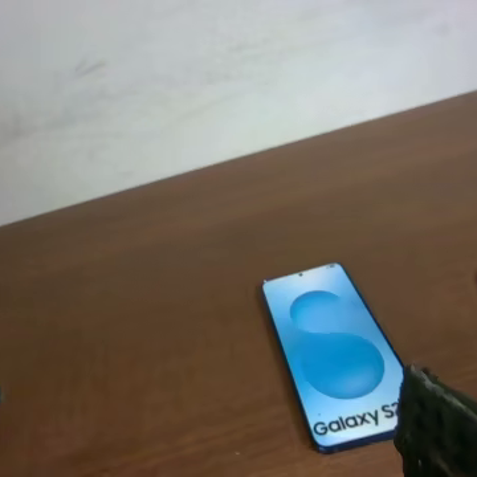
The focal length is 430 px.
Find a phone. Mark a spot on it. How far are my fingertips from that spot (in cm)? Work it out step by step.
Where the fingertips would meet: at (199, 392), depth ≈ 9.5 cm
Phone: at (345, 366), depth ≈ 30.4 cm
Forward = object depth - fingertip depth = 30.4 - 9.5 = 20.9 cm
Right of the fingertips ≈ 10.1 cm
Down from the fingertips ≈ 5.6 cm
Straight-line distance = √(forward² + right² + down²) = √(20.9² + 10.1² + 5.6²) = 23.9 cm
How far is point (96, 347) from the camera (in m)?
0.387
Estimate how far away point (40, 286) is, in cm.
48.4
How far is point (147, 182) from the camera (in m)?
0.620
